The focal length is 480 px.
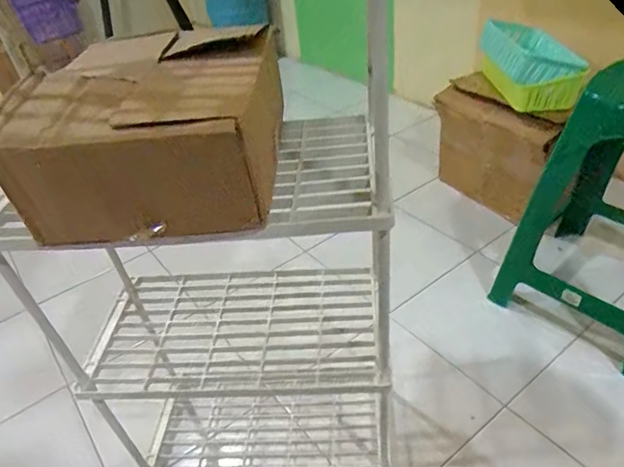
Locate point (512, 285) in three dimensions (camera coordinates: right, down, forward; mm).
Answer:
(417, 108, 979)

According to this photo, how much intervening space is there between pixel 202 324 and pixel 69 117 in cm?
38.4

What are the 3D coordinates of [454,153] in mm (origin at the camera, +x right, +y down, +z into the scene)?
(387, -217, 1300)

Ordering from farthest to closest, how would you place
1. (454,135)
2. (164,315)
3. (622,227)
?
(454,135) → (622,227) → (164,315)

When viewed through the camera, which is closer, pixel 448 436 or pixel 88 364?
pixel 88 364

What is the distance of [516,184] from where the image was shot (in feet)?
4.027

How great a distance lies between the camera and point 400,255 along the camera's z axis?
1.360 meters

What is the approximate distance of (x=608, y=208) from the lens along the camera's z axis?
109.2 cm

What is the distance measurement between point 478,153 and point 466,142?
42mm

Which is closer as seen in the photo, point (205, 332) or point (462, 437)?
point (205, 332)

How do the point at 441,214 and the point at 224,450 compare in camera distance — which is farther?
the point at 441,214

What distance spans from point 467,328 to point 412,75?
1317mm

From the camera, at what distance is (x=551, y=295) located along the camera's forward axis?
0.968 m

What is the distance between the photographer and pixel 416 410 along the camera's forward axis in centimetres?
84.5

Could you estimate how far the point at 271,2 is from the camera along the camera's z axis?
7.118 feet

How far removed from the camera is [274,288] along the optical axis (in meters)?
0.736

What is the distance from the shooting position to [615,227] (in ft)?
3.587

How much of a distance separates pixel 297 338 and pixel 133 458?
390 mm

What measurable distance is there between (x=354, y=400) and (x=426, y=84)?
1480mm

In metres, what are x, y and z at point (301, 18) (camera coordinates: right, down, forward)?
(-0.041, -0.917, 2.104)

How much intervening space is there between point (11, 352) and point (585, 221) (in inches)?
52.23

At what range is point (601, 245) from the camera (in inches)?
42.96

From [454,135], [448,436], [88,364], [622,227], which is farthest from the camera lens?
[454,135]
